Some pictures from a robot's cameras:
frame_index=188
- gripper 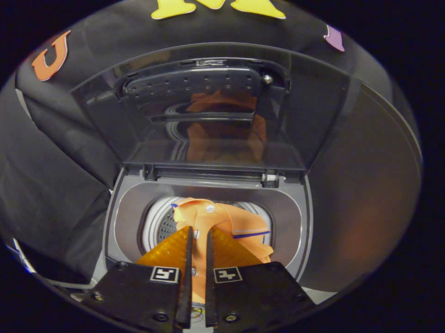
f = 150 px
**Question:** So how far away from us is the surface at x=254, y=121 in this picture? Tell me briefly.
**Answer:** About 17.5cm.

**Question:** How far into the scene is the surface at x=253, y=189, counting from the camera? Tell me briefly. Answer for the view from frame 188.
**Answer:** 26.9cm, roughly.

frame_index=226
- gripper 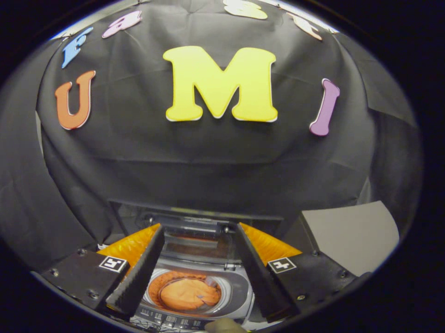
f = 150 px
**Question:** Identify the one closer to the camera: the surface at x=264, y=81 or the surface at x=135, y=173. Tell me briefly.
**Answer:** the surface at x=264, y=81

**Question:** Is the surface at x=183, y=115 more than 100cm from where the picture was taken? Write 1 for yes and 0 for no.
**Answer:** 0

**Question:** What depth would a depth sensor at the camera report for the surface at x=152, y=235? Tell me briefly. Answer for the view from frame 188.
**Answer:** Looks like 27.9cm.

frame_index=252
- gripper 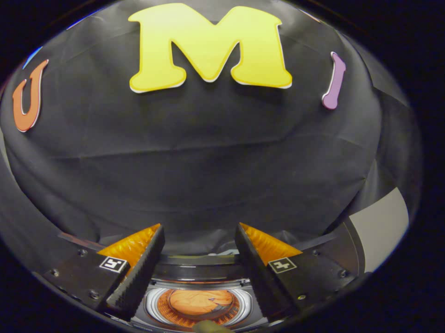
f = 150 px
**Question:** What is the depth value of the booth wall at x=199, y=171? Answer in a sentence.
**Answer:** That's 44.5cm.

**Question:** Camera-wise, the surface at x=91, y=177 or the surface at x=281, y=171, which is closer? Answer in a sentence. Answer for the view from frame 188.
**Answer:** The surface at x=281, y=171 is closer to the camera.

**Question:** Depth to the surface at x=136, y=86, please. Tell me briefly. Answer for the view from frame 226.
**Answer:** Approximately 38.6cm.

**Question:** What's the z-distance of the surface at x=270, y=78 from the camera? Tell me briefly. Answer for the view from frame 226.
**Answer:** 39.1cm from the camera.

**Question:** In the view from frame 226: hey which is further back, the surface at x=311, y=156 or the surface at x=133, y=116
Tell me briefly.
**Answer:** the surface at x=311, y=156

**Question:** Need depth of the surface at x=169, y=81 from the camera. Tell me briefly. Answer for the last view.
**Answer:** Around 24.5cm.

